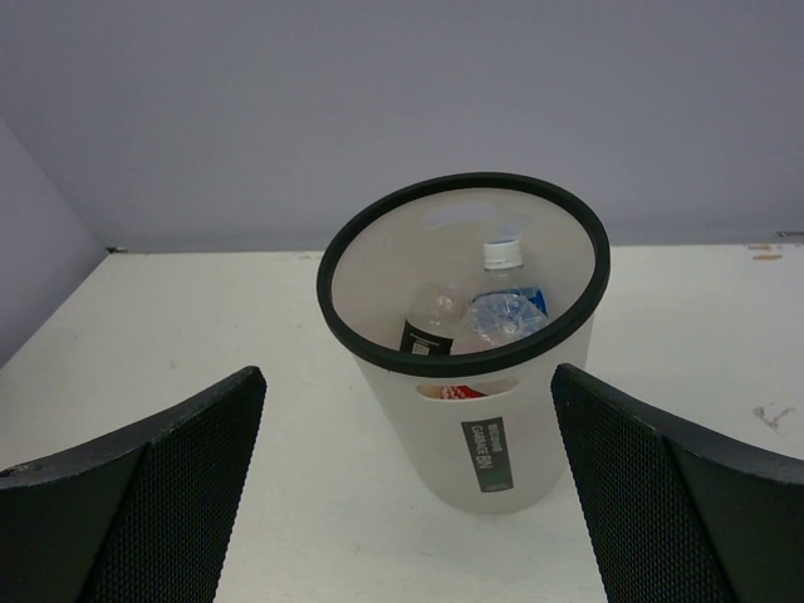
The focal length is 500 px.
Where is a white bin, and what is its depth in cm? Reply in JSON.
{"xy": [484, 429], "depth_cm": 32.3}
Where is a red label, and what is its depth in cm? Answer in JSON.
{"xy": [454, 392], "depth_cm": 29.6}
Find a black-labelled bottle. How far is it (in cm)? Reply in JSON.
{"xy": [434, 325], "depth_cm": 42.1}
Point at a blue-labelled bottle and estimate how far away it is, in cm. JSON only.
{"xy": [505, 278], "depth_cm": 41.2}
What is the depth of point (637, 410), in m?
0.102
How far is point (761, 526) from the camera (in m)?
0.061
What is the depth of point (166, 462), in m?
0.091
